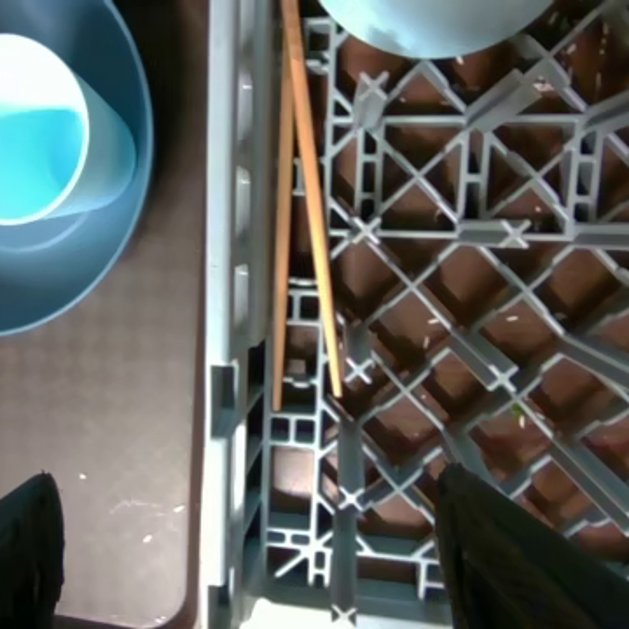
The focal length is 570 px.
Input: In a horizontally mirrored copy of this shot, the light-blue cup at (27,138) sits on which side of the chopstick at (296,42), left or right?
A. left B. right
Output: B
Input: In the camera image, the light-blue cup at (27,138) is present on which side of the chopstick at (296,42): left or right?
A. right B. left
Output: B
